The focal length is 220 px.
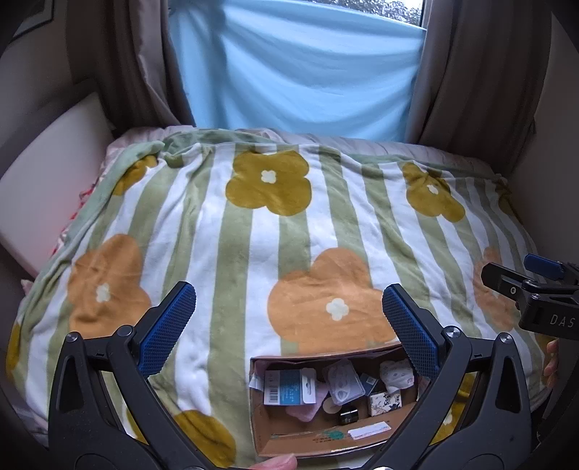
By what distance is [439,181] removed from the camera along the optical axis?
76.6cm

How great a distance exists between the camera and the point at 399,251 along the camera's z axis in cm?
55.9

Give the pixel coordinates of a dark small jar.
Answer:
(348, 416)

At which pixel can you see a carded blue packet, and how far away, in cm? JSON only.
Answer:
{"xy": [286, 387], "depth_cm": 31.5}

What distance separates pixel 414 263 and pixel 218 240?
51.7 centimetres

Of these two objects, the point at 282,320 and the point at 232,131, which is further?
the point at 232,131

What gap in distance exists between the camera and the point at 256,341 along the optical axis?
1.355 feet

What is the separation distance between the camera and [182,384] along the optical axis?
1.088 ft

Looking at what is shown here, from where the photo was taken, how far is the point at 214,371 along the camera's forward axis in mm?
362

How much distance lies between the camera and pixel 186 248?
52.1 centimetres

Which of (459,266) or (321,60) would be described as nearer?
(459,266)

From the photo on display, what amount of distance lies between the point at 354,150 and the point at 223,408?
0.95 metres

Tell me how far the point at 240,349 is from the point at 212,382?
0.311 feet

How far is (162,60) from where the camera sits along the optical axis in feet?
2.14

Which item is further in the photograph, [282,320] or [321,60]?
[321,60]

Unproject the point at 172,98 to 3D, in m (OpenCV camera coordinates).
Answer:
(-0.528, -0.570, 0.804)

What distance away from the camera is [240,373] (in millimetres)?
365

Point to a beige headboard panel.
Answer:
(47, 174)

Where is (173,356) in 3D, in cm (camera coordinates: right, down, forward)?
(-24.4, 28.1, 36.9)

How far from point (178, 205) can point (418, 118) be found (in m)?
1.09

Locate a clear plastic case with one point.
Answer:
[344, 383]

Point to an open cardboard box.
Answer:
(290, 439)

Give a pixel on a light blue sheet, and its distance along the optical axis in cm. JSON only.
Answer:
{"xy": [300, 69], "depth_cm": 79.9}
